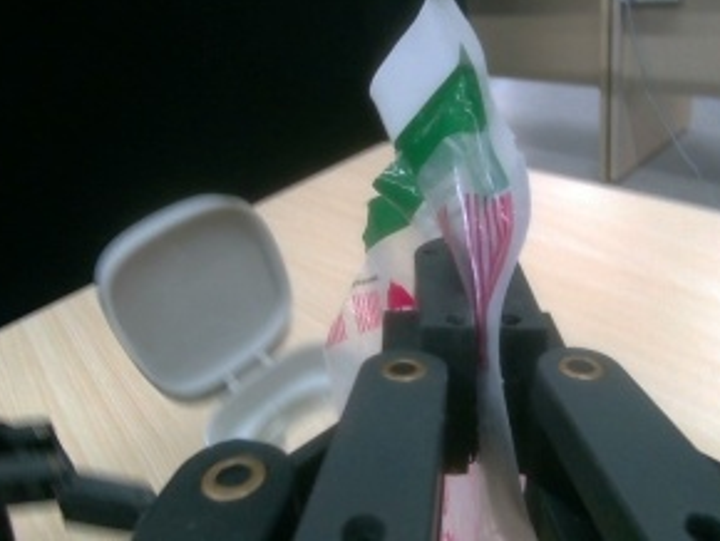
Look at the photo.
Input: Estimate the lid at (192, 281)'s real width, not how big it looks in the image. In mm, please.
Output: Close to 73 mm.
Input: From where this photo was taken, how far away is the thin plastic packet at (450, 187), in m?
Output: 0.103 m from the camera.
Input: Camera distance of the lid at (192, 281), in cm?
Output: About 22.2 cm from the camera.
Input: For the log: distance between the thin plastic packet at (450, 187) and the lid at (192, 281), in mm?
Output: The distance is about 156 mm.
